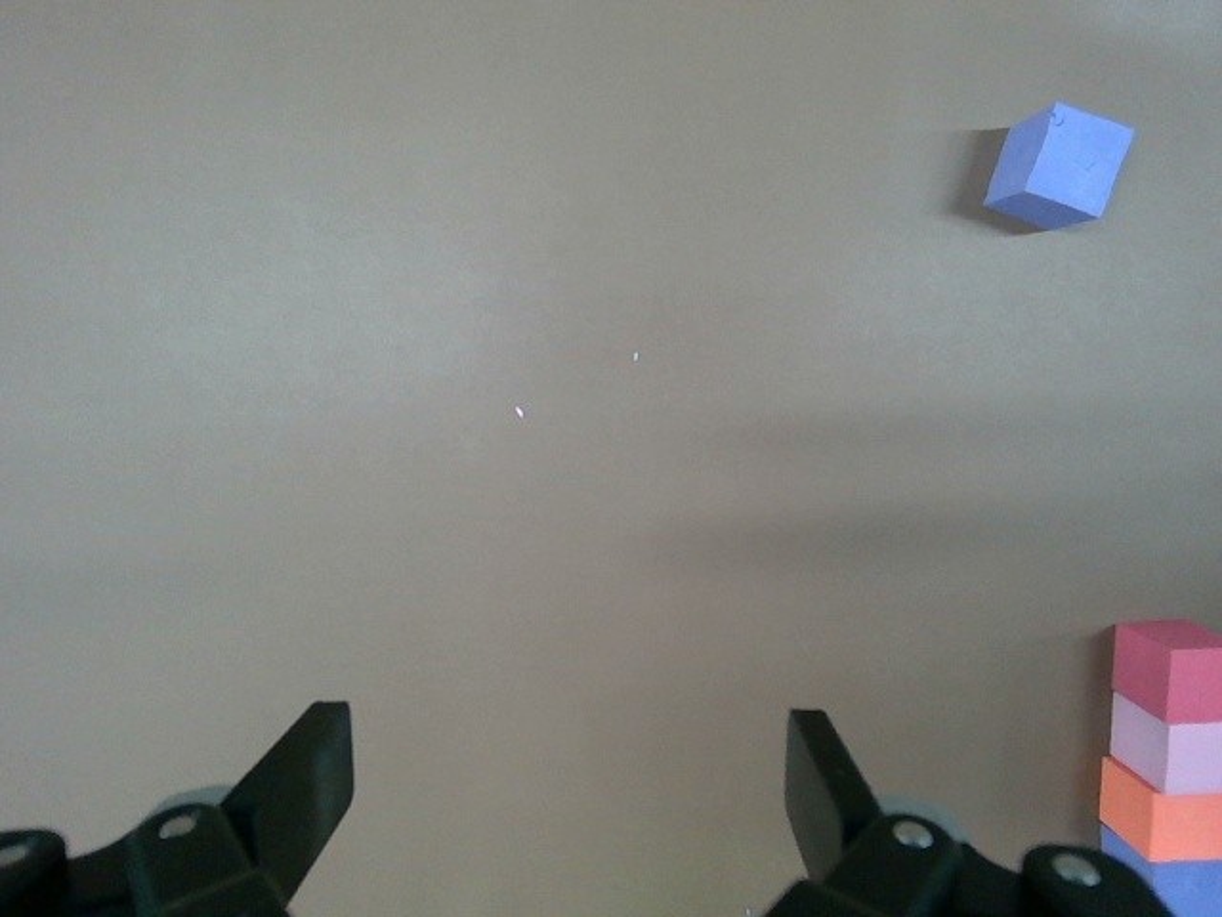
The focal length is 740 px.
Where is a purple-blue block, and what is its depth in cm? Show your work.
Location: (1058, 163)
Endpoints: (1002, 147), (1112, 187)
Size in pixels = √((1112 − 1002)² + (187 − 147)²) = 117 px
Physical size ≈ 8.2 cm
Depth = focal length × physical size ÷ size in pixels = 740 × 8.2 ÷ 117 = 51.9 cm
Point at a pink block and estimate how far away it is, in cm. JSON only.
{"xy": [1169, 660], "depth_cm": 55.6}
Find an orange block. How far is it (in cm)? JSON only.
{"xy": [1165, 826], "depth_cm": 57.3}
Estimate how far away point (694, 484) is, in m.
0.593
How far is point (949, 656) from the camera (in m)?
0.621
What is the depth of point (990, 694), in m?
0.628
